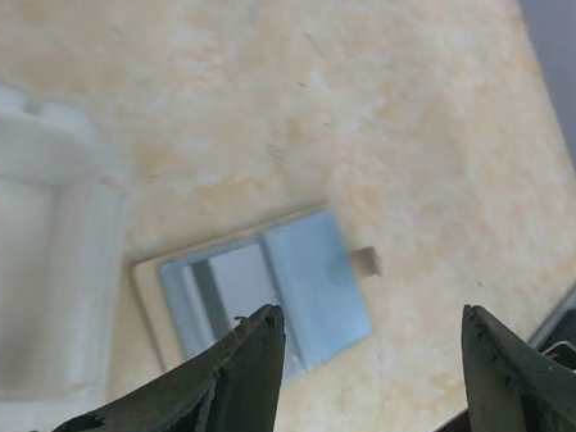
Where along the depth axis is point x=338, y=207, counting from the camera? -> 41.3 cm
Need the closer of point x=498, y=48 and point x=462, y=383 to the camera. -> point x=462, y=383
Can you measure point x=338, y=95 to point x=25, y=399? -> 29.8 cm
At what distance from the camera does point x=25, y=399 appear? -> 24.2 cm
How far away does point x=317, y=198 sit from the point where this was shot? -> 40.3 cm
Farther one, point x=338, y=95 or point x=50, y=304? -> point x=338, y=95
